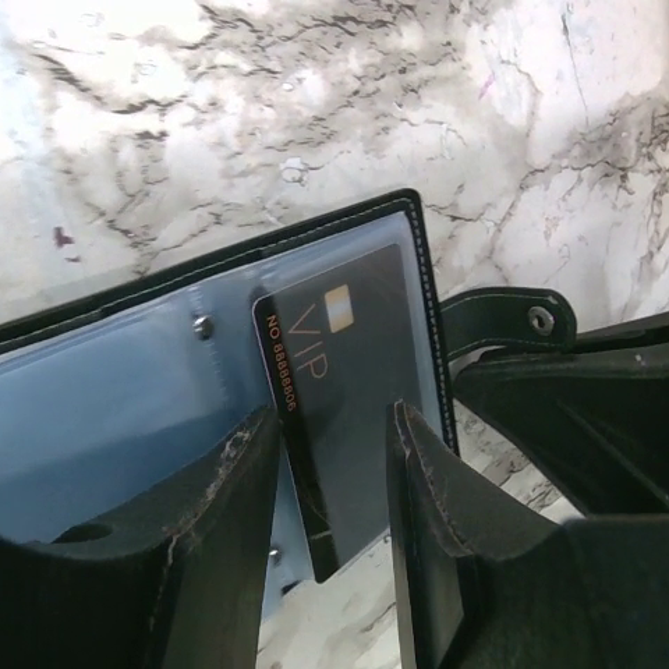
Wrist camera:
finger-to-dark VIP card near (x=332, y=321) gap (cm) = 2.8
